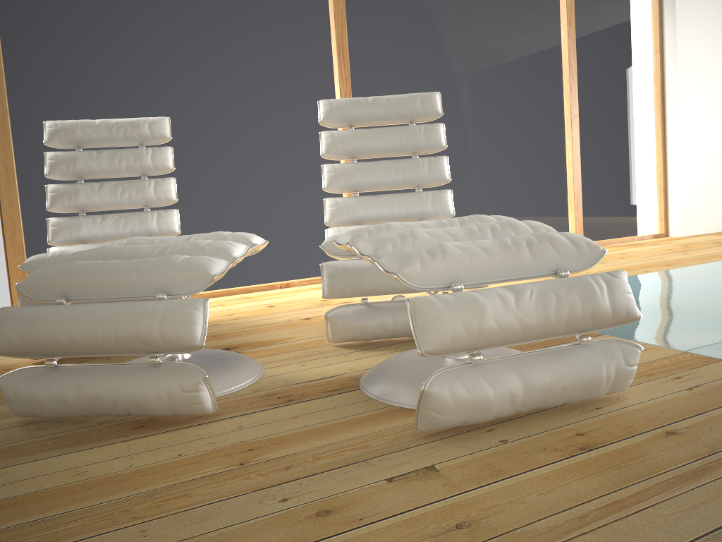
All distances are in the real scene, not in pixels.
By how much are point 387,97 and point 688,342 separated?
1612 millimetres

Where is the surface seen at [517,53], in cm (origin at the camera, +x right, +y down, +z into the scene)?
(111, -141, 445)

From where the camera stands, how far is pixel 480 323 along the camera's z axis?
50.4 inches

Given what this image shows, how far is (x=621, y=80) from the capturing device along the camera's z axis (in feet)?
16.1

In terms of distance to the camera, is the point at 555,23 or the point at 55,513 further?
the point at 555,23

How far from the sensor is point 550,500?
103 cm

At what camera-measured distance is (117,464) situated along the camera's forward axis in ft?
4.25

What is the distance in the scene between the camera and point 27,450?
4.63 feet

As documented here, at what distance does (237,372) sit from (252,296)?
1.72 metres

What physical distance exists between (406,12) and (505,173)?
130 centimetres

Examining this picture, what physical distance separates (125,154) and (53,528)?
2153 mm

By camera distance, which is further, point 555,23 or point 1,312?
point 555,23

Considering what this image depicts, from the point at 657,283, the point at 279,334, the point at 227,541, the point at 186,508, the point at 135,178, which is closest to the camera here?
the point at 227,541

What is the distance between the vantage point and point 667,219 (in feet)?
17.0

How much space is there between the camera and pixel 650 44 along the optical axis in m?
5.02

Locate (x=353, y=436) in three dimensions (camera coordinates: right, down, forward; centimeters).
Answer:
(-2, 40, 136)

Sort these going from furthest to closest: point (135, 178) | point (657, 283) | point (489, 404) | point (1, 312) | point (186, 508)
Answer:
point (135, 178), point (657, 283), point (1, 312), point (489, 404), point (186, 508)

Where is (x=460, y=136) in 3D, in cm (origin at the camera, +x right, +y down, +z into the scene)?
(68, -79, 427)

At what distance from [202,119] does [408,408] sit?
2508 mm

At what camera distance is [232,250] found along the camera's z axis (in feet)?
5.69

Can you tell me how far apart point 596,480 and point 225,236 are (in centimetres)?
125

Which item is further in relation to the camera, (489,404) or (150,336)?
(150,336)

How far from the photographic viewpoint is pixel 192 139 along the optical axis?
3494 millimetres
